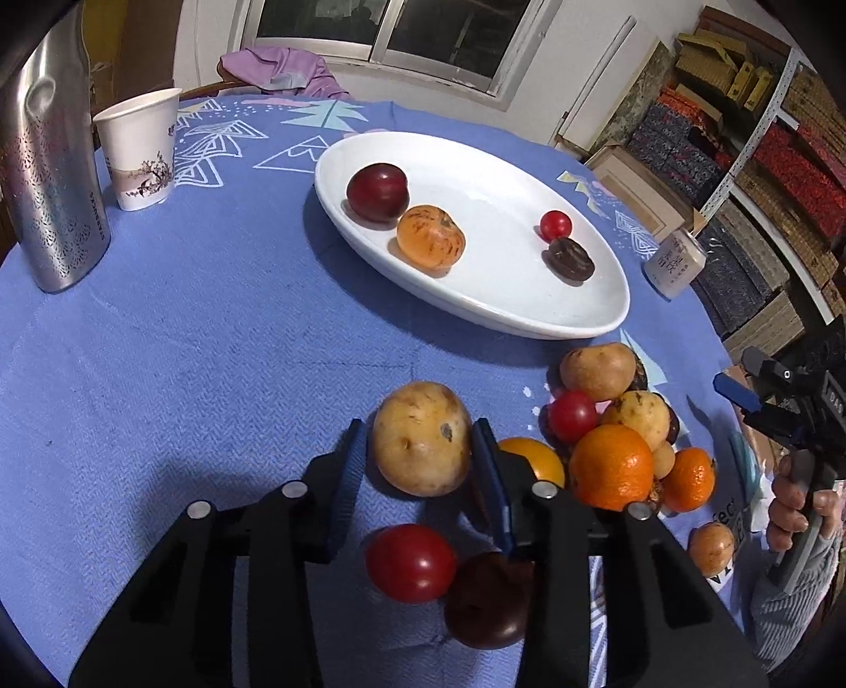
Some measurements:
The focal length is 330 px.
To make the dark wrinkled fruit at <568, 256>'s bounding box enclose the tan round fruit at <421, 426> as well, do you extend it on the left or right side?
left

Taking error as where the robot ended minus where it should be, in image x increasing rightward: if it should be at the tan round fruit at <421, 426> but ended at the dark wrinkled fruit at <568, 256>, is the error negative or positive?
positive

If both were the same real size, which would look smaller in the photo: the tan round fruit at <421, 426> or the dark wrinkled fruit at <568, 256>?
the dark wrinkled fruit

